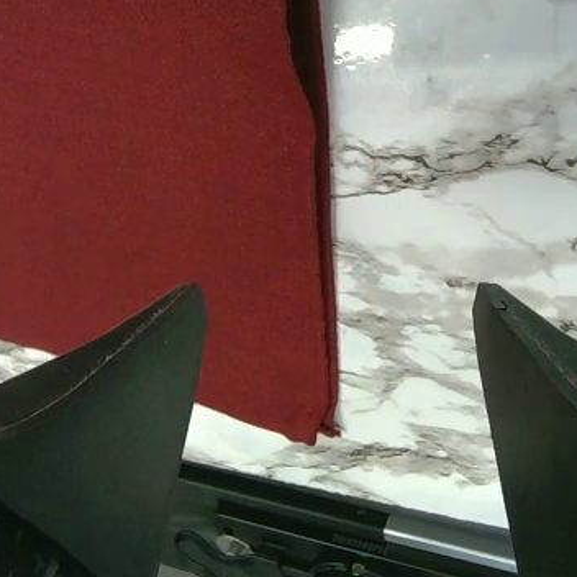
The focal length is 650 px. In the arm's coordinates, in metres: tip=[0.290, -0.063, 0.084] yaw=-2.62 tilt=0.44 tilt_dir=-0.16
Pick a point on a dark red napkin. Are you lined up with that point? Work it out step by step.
Dark red napkin: at (81, 90)
Spot straight below the gripper: (420, 154)
Offset right in the picture ≈ -0.127 m
Offset up in the picture ≈ 0.005 m
Picture right, in the arm's axes = (cos(yaw), sin(yaw)) = (cos(-2.62), sin(-2.62)) = (-0.867, -0.498)
Picture up, in the arm's axes = (-sin(yaw), cos(yaw)) = (0.498, -0.867)
Move = offset right × picture right + offset up × picture up = -0.127 × (-0.867, -0.498) + 0.005 × (0.498, -0.867) = (0.113, 0.059) m
Goal = tip + move = (0.290, -0.063) + (0.113, 0.059) = (0.403, -0.004) m
Distance to move = √(0.113² + 0.059²) = 0.127 m
Lined up (within 0.02 m)? 0.127 ≥ 0.02, so no
